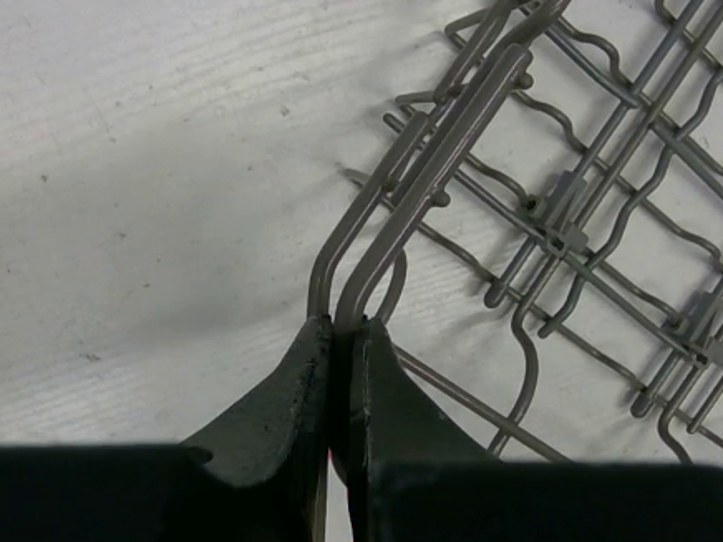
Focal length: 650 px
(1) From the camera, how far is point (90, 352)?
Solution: approx. 0.206 metres
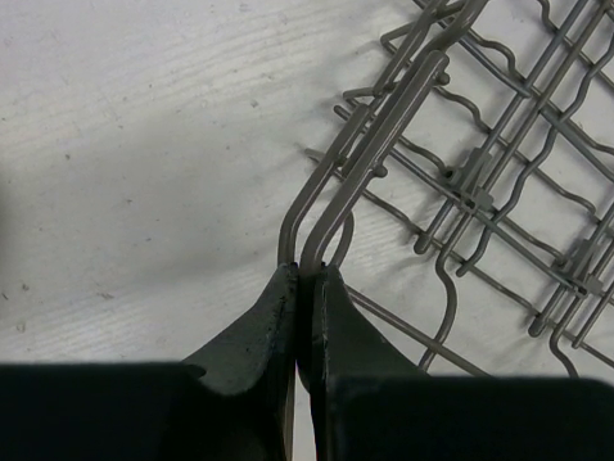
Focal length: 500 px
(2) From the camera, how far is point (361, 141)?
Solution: approx. 0.204 metres
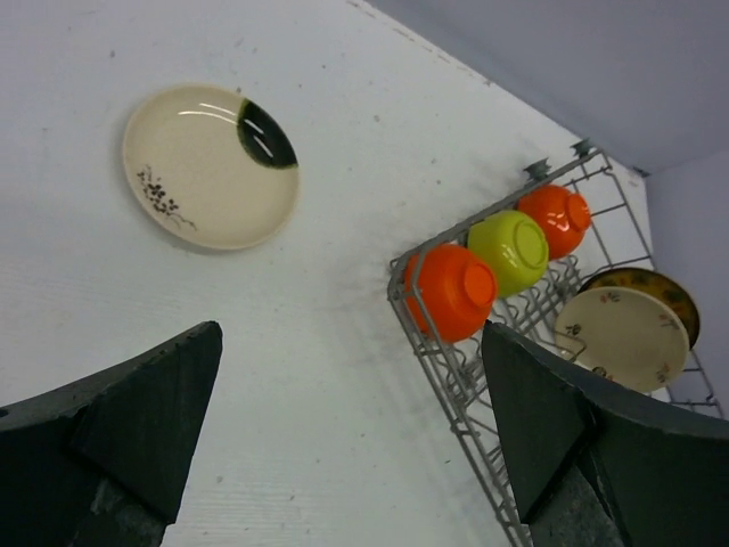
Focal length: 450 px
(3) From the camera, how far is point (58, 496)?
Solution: approx. 0.071 metres
